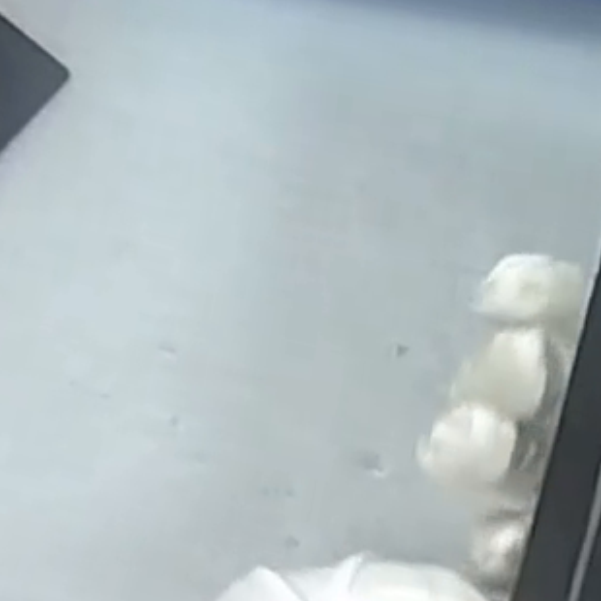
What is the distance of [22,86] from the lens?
0.397 meters

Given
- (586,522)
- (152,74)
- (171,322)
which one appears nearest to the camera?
(586,522)

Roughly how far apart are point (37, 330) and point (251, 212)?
0.078 metres

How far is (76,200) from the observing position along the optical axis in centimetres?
38.4

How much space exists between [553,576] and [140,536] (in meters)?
0.125

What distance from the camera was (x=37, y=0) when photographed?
1.353ft

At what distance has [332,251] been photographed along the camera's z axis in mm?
385

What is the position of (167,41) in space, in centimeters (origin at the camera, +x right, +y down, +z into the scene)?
(-4.6, -9.0, 41.4)

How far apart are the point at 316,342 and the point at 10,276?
0.314ft

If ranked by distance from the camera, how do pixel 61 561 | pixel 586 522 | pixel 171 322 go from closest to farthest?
pixel 586 522, pixel 61 561, pixel 171 322

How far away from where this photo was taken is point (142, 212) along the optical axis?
0.385 metres

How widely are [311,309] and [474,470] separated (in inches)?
4.79

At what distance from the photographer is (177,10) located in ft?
1.381

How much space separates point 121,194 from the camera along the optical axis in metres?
0.387

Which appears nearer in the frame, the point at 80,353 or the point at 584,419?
the point at 584,419

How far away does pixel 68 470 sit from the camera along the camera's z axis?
34.4 centimetres

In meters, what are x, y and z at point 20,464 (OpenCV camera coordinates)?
(-0.078, 0.046, 0.343)

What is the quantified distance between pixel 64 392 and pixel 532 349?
14.7 centimetres

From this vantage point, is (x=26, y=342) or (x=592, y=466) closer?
(x=592, y=466)

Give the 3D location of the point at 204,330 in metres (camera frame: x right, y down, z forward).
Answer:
(-0.029, 0.009, 0.369)

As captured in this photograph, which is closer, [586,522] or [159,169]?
[586,522]

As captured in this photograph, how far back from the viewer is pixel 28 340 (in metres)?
0.359

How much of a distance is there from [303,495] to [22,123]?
153 millimetres
